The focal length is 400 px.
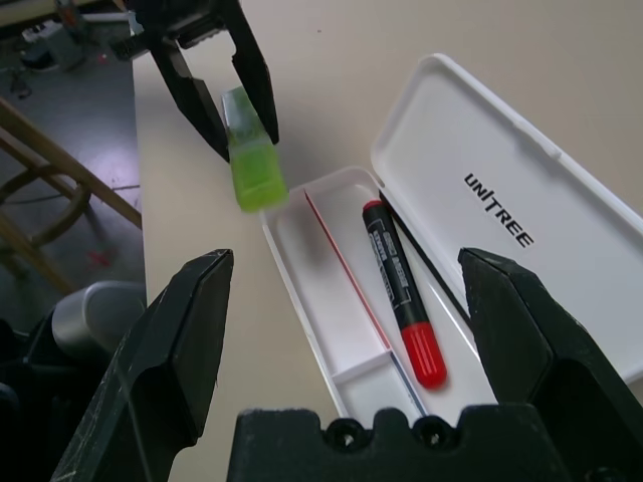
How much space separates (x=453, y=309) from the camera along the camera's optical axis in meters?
0.226

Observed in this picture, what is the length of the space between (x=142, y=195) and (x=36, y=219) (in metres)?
1.605

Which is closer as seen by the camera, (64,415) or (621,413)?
(621,413)

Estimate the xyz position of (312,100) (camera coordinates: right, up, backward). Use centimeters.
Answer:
(-0.2, 13.0, -36.5)

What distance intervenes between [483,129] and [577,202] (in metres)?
0.065

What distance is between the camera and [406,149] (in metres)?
0.266

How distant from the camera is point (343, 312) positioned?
0.236 meters

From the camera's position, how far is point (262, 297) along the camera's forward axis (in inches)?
10.01

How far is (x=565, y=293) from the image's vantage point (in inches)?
7.14

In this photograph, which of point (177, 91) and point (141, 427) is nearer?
point (141, 427)

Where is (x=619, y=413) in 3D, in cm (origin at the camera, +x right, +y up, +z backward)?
(5.0, -2.8, -6.5)

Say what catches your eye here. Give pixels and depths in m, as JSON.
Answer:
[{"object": "tray", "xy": [311, 252], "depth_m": 0.264}, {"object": "marker", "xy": [403, 291], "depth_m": 0.228}]

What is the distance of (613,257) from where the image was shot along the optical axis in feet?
0.540

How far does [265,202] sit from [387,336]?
3.99 inches

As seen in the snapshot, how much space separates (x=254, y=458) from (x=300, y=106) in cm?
34.3

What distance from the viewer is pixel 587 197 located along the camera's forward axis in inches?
6.84

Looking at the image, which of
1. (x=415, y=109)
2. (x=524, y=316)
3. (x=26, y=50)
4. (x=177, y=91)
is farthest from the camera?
(x=26, y=50)

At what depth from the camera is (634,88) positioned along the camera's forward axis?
320 millimetres
